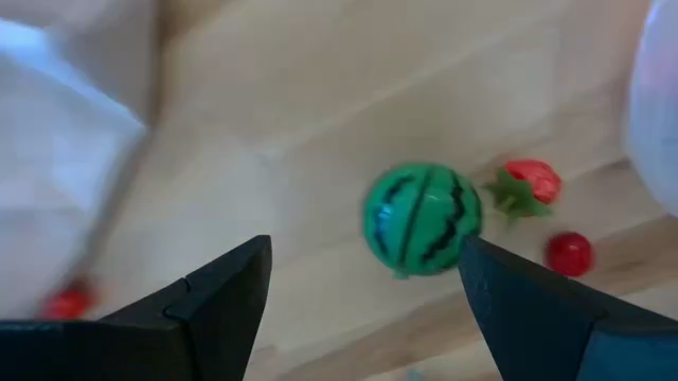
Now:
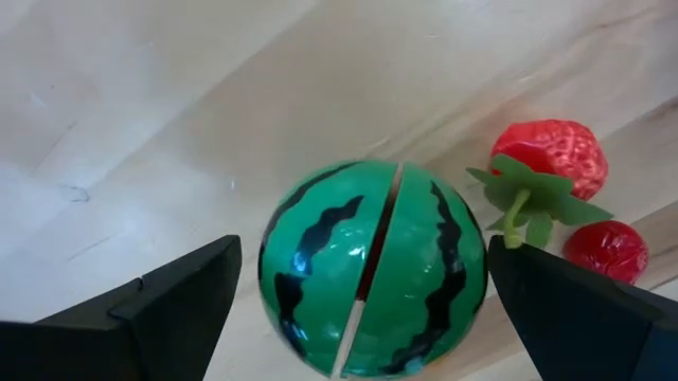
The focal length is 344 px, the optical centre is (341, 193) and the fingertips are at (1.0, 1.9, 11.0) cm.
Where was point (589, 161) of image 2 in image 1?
[548, 181]
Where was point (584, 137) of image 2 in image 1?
[546, 170]
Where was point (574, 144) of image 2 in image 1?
[541, 171]
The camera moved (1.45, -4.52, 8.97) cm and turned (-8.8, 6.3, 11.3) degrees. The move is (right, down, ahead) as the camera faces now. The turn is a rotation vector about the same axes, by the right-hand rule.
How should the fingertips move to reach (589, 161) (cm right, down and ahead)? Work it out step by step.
In image 1: (548, 181)
Lens distortion: small
Without the rotation = (548, 181) rotated by (8.8, -6.3, -11.3) degrees = (493, 94)
Disparity in x = 493 - 589 = -96 px
Pixels from centre = 493 - 341 = 152 px
Depth = (focal length · move right - pixels from centre · move ahead) / disparity = (344 · 1.45 - 152 · 8.97) / (-96) = (498.8 - 1363.44) / (-96) = -864.64 / (-96) = 9.0 cm
Right of the camera = (x - centre x) · depth / focal length = (589 - 341) · 9.0 / 344 = 6.5 cm
Down from the camera = (y - centre y) · depth / focal length = (161 - 193) · 9.0 / 344 = -0.8 cm
From the fingertips = (right, down, depth) - fingertips = (6.5, -0.8, 9.0) - (1.0, 1.9, 11.0) = (5.5, -2.7, -2.0) cm
Between the fingers? no
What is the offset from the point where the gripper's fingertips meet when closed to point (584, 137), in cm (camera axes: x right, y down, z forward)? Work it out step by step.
In image 1: (546, 170)
Lens distortion: small
Without the rotation = (546, 170) rotated by (8.8, -6.3, -11.3) degrees = (490, 84)
Disparity in x = 490 - 584 = -94 px
Pixels from centre = 490 - 341 = 149 px
Depth = (focal length · move right - pixels from centre · move ahead) / disparity = (344 · 1.45 - 149 · 8.97) / (-94) = (498.8 - 1336.53) / (-94) = -837.73 / (-94) = 8.9 cm
Right of the camera = (x - centre x) · depth / focal length = (584 - 341) · 8.9 / 344 = 6.3 cm
Down from the camera = (y - centre y) · depth / focal length = (137 - 193) · 8.9 / 344 = -1.4 cm
From the fingertips = (right, down, depth) - fingertips = (6.3, -1.4, 8.9) - (1.0, 1.9, 11.0) = (5.3, -3.3, -2.1) cm
Between the fingers? no
